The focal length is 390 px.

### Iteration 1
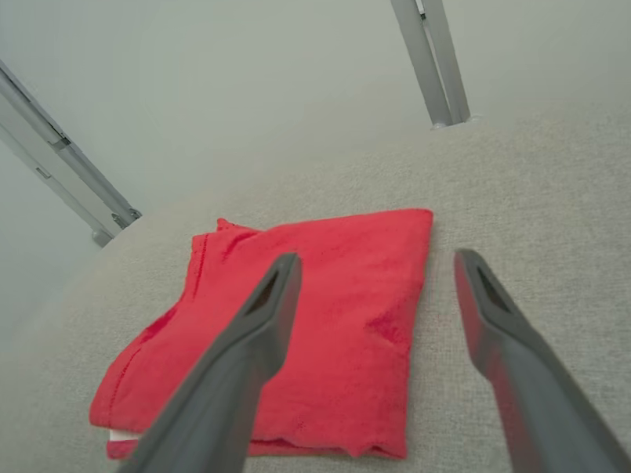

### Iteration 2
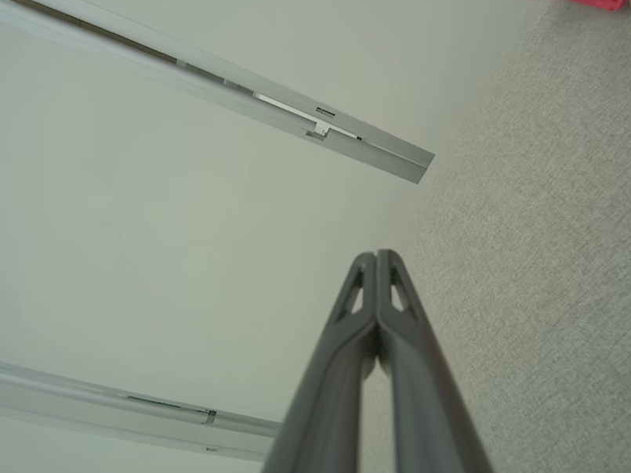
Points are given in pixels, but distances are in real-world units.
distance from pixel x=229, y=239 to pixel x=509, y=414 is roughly 78 cm
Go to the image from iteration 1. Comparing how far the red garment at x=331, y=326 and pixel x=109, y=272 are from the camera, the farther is pixel x=109, y=272.
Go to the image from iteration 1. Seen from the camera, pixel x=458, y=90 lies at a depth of 66 cm.
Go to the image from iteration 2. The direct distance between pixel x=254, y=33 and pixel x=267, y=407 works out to 110 cm.
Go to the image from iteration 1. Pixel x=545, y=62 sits 57 cm from the camera.
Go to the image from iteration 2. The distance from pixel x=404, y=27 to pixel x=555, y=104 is 46 cm.
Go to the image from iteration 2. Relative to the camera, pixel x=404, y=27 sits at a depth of 62 cm.
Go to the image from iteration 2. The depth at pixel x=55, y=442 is 129 cm.
